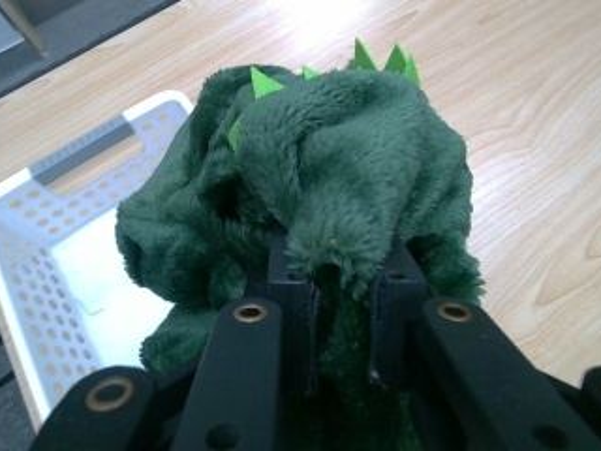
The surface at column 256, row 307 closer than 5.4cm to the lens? No.
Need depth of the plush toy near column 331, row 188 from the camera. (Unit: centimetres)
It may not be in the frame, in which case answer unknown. Roughly 8.4cm.
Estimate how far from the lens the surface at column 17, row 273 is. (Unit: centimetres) Roughly 27.5cm.
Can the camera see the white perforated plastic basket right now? Yes.
